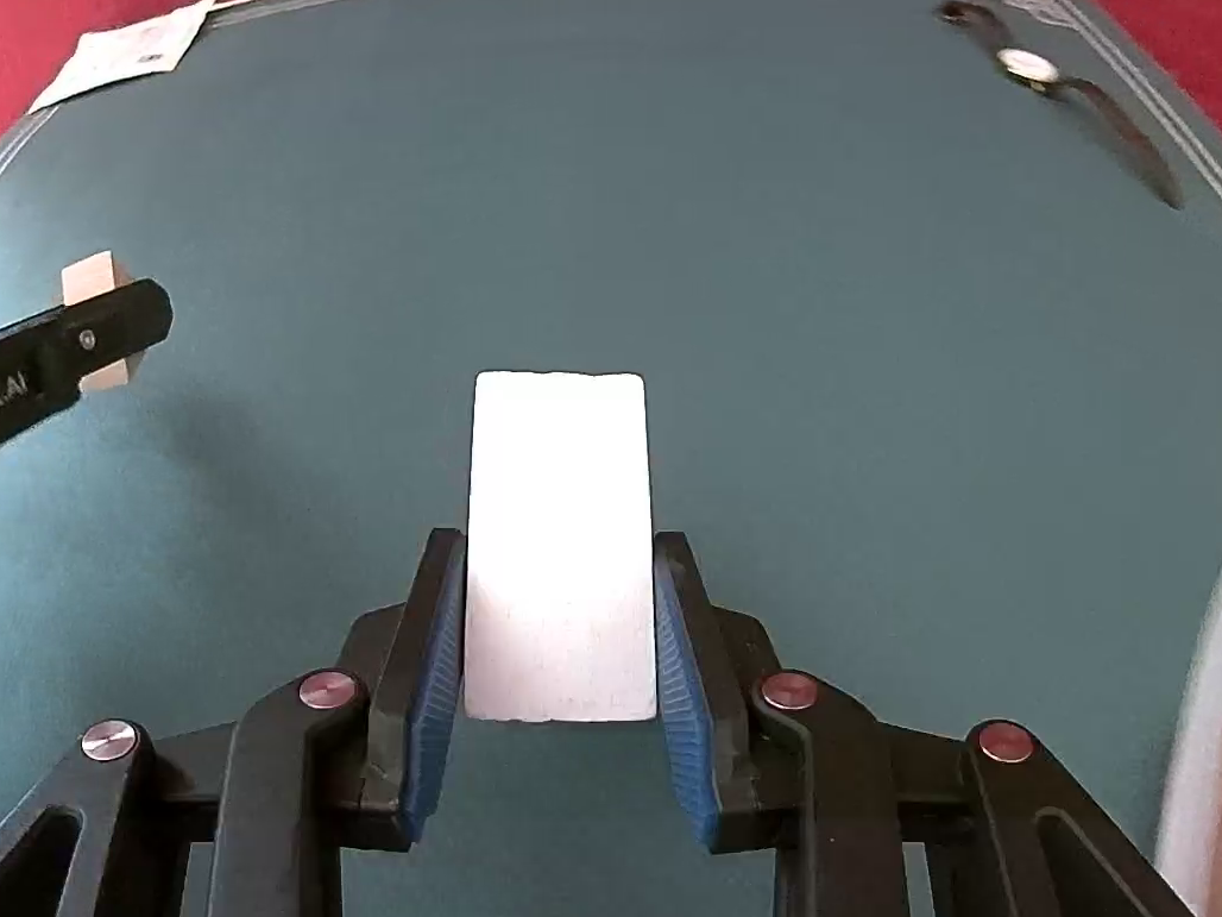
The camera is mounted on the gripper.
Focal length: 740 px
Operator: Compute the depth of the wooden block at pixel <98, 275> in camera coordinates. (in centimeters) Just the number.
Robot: 18
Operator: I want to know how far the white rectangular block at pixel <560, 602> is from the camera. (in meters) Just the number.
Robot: 0.11
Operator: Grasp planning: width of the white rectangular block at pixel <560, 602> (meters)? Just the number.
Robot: 0.03
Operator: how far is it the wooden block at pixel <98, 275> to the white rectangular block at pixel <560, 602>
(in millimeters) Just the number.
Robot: 164
